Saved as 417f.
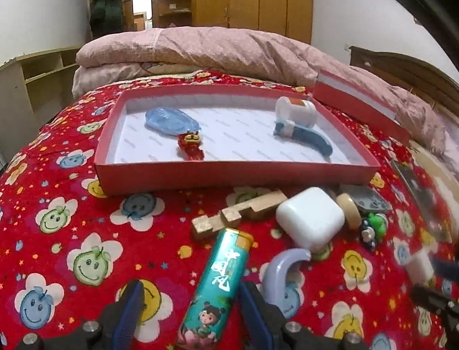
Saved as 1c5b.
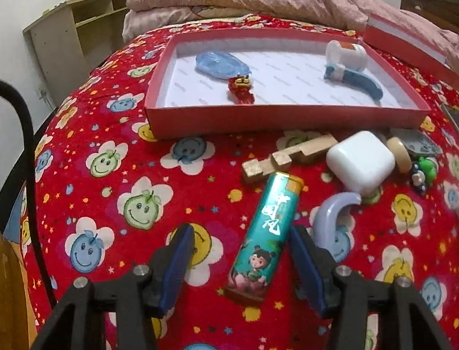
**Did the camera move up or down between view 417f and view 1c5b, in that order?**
down

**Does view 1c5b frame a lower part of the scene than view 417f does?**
yes

